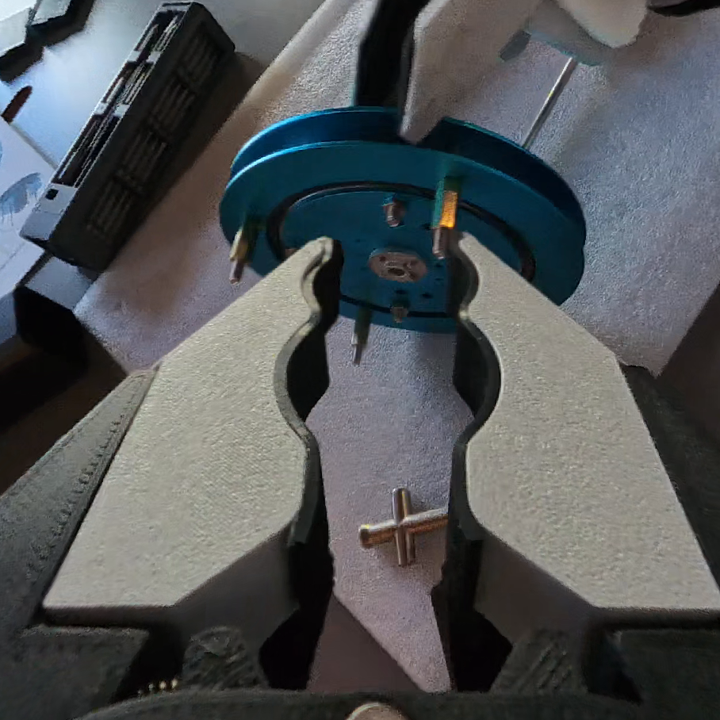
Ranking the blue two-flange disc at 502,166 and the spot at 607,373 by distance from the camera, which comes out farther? The blue two-flange disc at 502,166 is deeper.
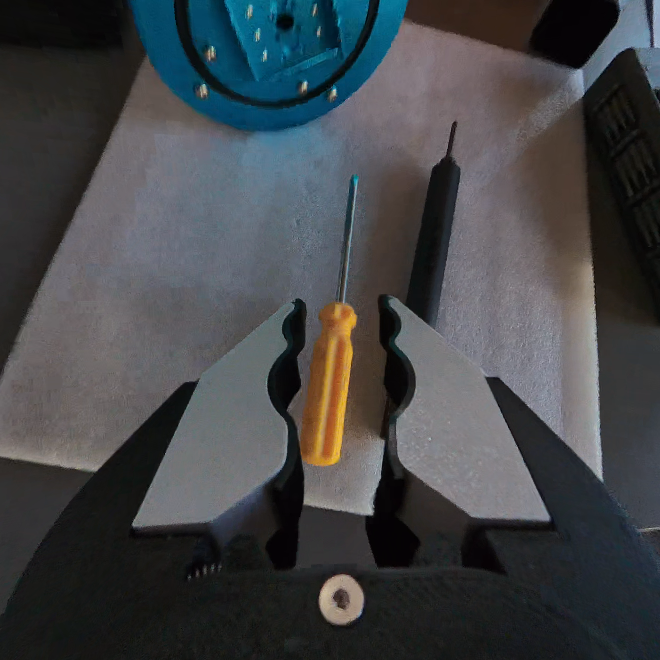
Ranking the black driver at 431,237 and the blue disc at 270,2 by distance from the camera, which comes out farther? The black driver is deeper.
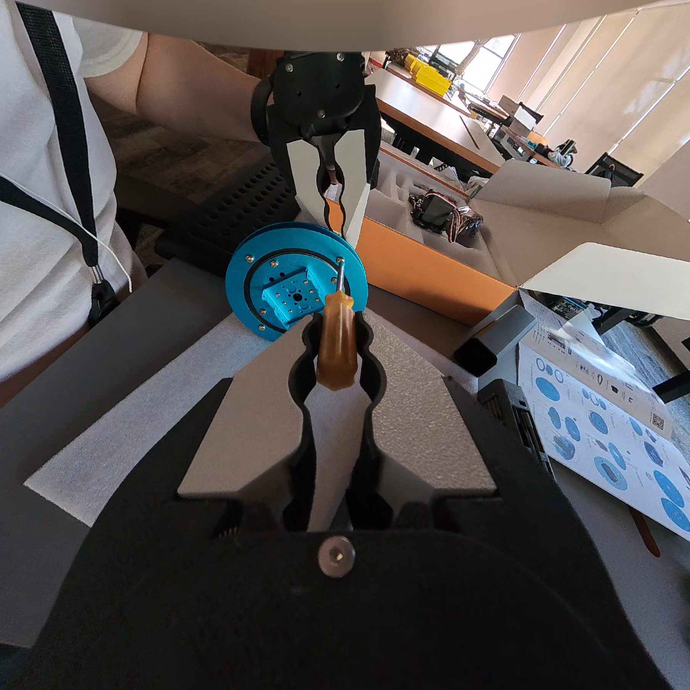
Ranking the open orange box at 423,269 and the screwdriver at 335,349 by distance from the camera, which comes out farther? The open orange box is deeper.
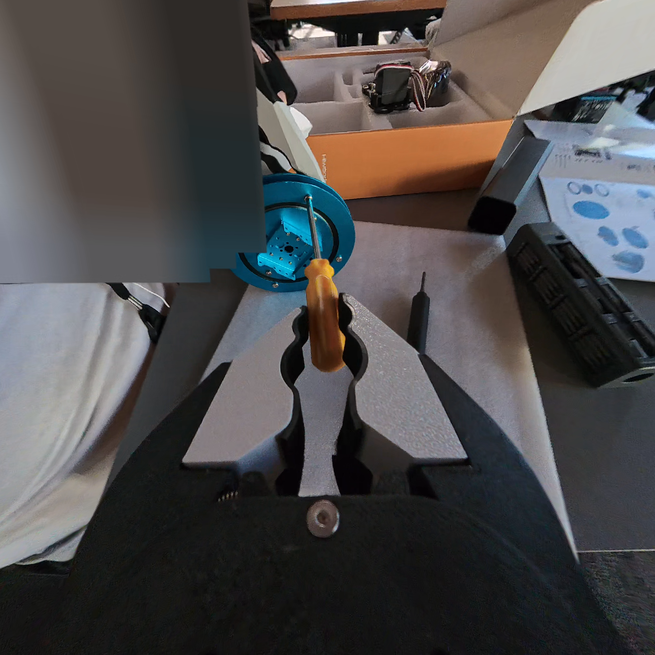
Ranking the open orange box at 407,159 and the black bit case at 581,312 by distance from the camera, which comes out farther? The open orange box is deeper.
